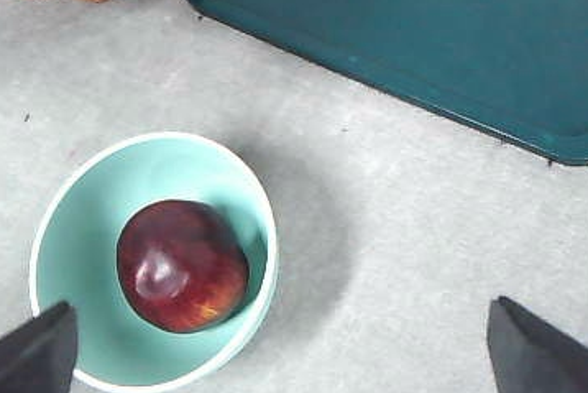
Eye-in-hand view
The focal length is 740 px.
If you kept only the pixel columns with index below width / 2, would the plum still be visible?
Yes
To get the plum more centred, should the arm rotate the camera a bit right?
No
